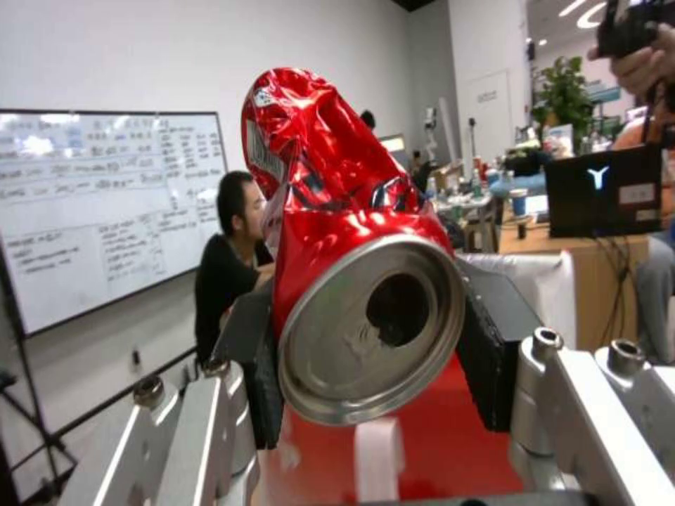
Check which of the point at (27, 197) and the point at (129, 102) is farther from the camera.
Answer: point at (129, 102)
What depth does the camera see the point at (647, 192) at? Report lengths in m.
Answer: 1.19
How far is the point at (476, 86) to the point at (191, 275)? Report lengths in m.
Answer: 4.86
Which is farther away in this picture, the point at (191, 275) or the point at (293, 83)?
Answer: point at (191, 275)
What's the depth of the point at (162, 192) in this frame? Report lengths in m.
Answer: 2.41
